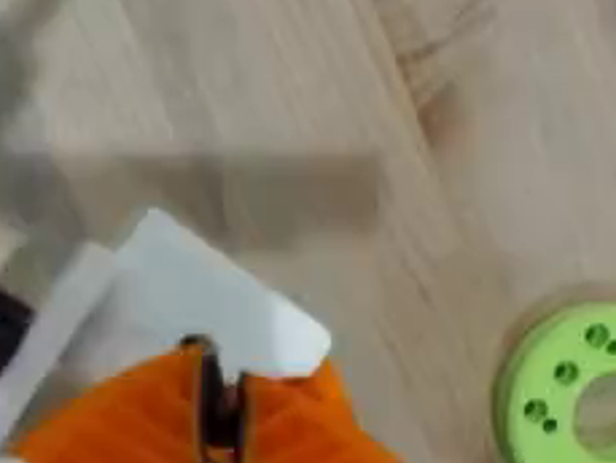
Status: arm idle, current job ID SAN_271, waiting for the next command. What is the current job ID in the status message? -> The current job ID is SAN_271.
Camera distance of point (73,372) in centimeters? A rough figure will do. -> 21 cm
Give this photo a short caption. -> Orange gripper and green ring over wood
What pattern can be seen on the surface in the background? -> It has a wood grain pattern with streaks running diagonally.
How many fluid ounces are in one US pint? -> There are 16 US fluid ounces in one US pint.
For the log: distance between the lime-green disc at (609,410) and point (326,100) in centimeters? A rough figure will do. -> 18 cm
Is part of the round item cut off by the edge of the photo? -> Yes, it is.
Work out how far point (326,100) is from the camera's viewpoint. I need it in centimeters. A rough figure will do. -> 40 cm
